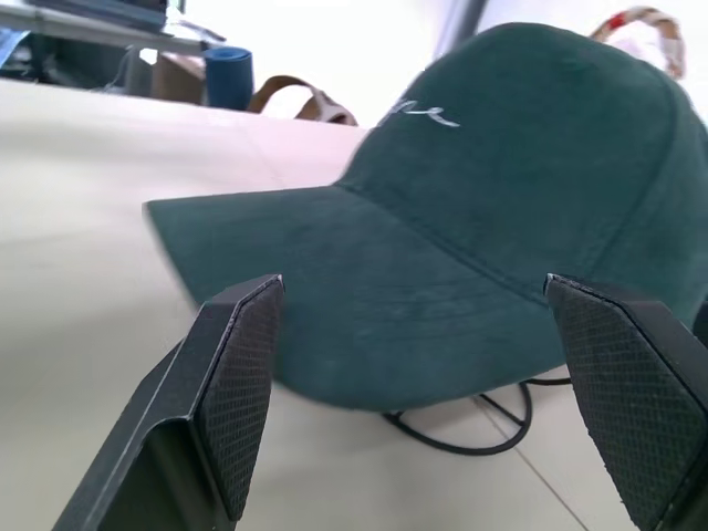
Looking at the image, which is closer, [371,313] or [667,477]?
[667,477]

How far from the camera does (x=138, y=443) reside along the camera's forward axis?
0.178ft

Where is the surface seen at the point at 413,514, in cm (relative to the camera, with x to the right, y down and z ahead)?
(2.8, 10.9, 18.8)

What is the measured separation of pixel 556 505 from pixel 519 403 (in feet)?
0.221

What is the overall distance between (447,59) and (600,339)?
0.646 ft

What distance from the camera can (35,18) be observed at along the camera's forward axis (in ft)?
2.800

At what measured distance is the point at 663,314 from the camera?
2.76 inches

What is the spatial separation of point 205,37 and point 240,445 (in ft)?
3.916

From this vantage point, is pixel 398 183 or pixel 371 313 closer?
pixel 371 313

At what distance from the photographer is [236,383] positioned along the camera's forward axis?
70 millimetres

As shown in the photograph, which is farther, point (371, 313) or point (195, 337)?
point (371, 313)

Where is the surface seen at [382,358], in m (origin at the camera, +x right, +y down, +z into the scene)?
(0.010, 0.030, 0.137)

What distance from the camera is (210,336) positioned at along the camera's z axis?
70 mm

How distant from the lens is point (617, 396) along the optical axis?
0.240 ft

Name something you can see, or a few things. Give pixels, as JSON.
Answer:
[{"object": "black wire hat stand", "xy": [470, 420]}]

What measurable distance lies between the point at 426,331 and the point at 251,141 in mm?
479

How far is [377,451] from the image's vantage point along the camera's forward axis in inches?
8.35

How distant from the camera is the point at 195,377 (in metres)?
0.062
